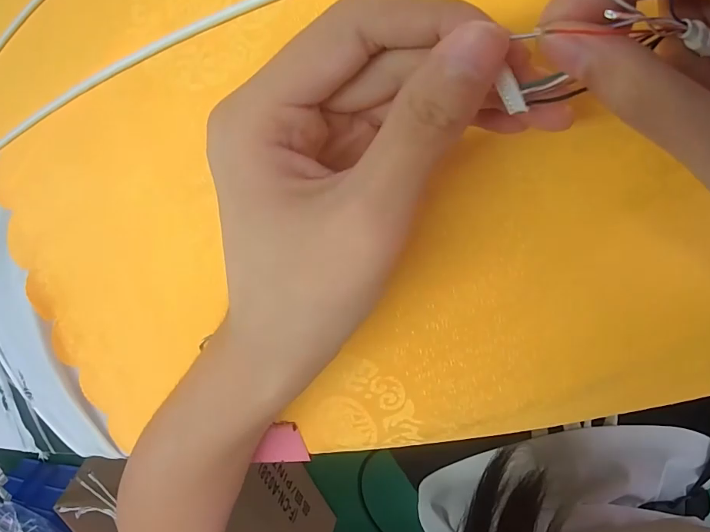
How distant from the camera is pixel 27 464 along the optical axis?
1563 millimetres

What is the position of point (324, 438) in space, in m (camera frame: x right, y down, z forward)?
(-0.017, 0.085, 0.223)

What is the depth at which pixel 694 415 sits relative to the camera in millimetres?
272

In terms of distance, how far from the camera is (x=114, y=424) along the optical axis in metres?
0.260

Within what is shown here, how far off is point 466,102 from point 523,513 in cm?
19.8

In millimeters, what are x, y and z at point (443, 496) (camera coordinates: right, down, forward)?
(66, 180, 333)

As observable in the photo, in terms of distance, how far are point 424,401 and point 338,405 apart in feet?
0.136

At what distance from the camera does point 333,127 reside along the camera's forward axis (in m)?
0.117

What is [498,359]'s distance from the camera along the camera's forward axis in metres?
0.186

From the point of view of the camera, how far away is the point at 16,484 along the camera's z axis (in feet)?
4.836

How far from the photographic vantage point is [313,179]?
0.360 feet

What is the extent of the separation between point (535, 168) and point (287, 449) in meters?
0.178

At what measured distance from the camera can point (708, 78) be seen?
0.080 meters

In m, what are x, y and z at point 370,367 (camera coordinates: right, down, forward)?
(0.006, 0.044, 0.201)

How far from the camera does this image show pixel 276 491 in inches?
41.93
